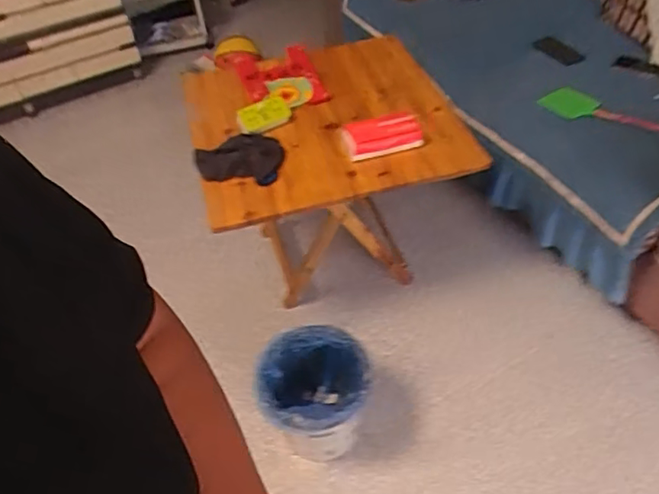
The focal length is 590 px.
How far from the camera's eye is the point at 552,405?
4.914ft

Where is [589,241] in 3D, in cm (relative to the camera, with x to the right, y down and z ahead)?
(67.3, -1.5, 152.2)

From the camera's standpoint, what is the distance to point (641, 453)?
55.27 inches

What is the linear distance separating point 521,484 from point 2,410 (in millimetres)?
1265

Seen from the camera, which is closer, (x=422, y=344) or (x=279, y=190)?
(x=279, y=190)

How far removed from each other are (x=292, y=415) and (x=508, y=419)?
0.58 metres

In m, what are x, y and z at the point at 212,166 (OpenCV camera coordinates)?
(-0.280, -0.192, 1.404)

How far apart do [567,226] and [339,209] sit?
2.008 ft

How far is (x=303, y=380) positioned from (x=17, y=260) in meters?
1.18

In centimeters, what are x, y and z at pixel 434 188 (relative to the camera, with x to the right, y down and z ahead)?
(34.6, -19.3, 193.9)

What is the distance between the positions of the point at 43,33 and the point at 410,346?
179.6 cm

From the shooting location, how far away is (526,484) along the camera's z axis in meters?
1.37

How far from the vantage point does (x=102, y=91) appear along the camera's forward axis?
2.59 meters

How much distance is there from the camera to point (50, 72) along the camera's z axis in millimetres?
2383

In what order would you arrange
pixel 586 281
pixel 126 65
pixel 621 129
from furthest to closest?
1. pixel 126 65
2. pixel 586 281
3. pixel 621 129

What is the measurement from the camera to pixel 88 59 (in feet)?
7.89

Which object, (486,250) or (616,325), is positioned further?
(486,250)

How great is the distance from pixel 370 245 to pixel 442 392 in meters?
0.44

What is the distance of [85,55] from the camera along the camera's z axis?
236.9 centimetres

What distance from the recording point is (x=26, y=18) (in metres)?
2.13

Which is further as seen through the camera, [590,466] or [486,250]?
[486,250]

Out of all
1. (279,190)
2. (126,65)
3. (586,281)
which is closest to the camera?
(279,190)

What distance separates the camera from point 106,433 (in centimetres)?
39.4
